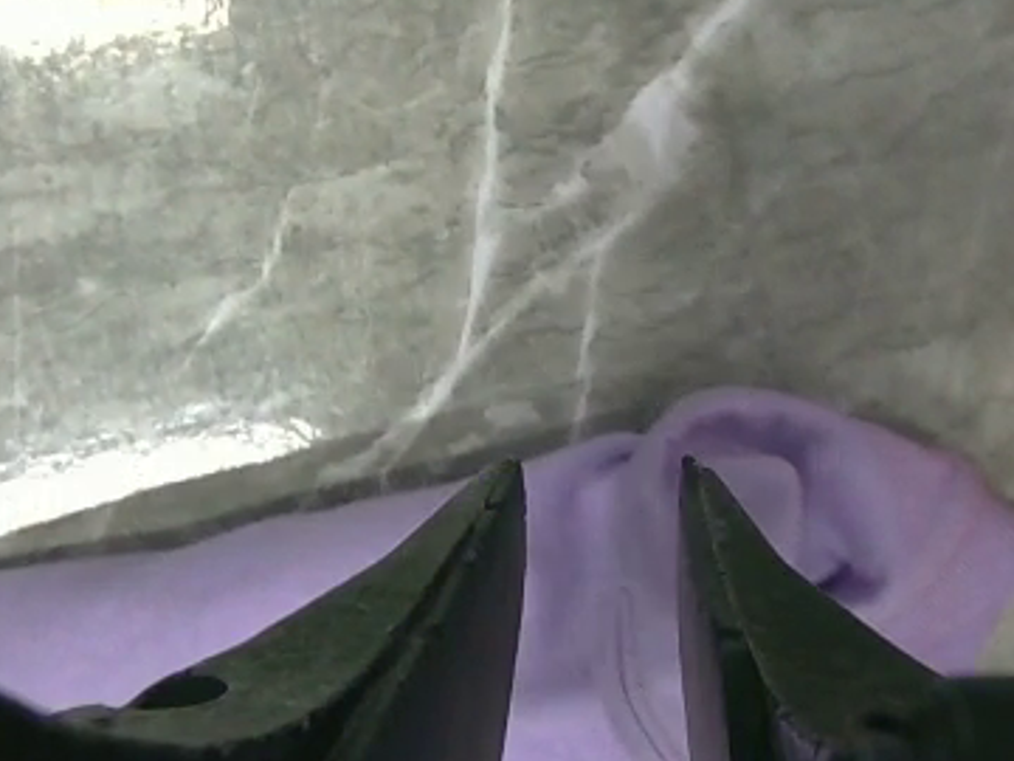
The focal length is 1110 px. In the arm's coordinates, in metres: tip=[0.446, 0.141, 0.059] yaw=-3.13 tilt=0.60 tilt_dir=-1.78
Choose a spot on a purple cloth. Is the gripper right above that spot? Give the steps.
Purple cloth: at (840, 503)
Where the gripper would land: (568, 385)
Error right in the picture ~ 0.045 m
Error up in the picture ~ -0.018 m
Picture right, in the arm's axes = (cos(yaw), sin(yaw)) = (cos(-3.13), sin(-3.13)) = (-1.000, -0.012)
Picture up, in the arm's axes = (-sin(yaw), cos(yaw)) = (0.012, -1.000)
Move = error right * picture right + error up * picture up = 0.045 * (-1.000, -0.012) + (-0.018) * (0.012, -1.000) = (-0.045, 0.017) m
New position = tip + move = (0.446, 0.141) + (-0.045, 0.017) = (0.401, 0.158) m
Distance to move = sqrt((-0.045)**2 + 0.017**2) = 0.048 m
Lined up (within 0.02 m)? 0.048 >= 0.02, so no
